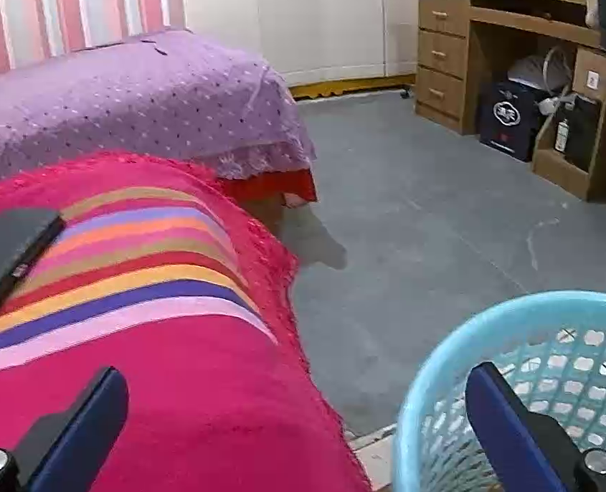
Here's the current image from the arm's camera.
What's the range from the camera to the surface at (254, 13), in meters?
2.139 meters
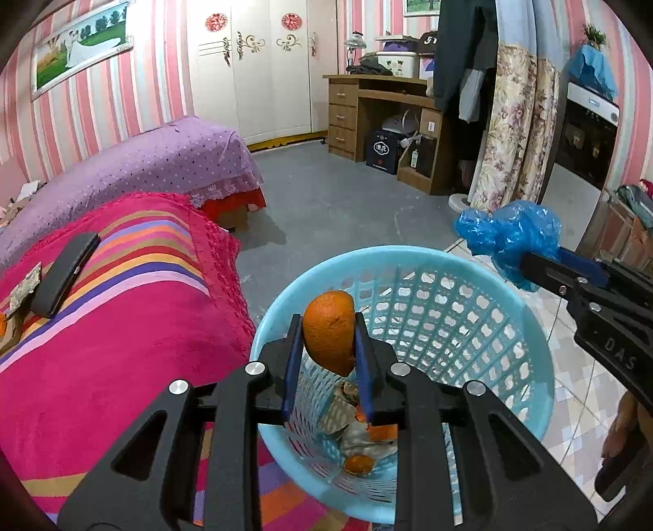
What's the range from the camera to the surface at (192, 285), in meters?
0.247 meters
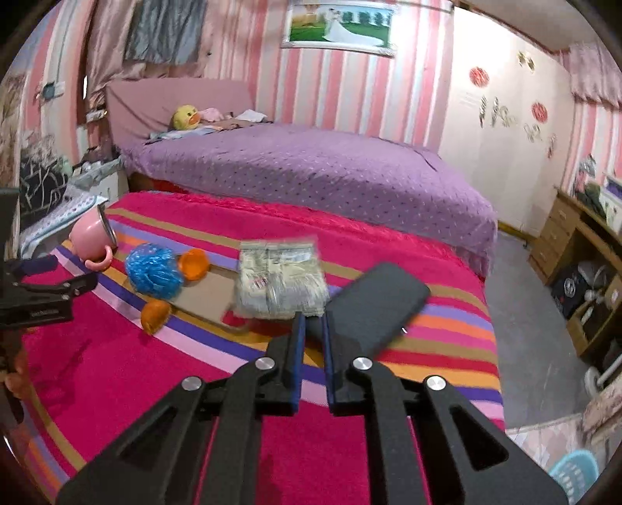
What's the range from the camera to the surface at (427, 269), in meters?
0.313 meters
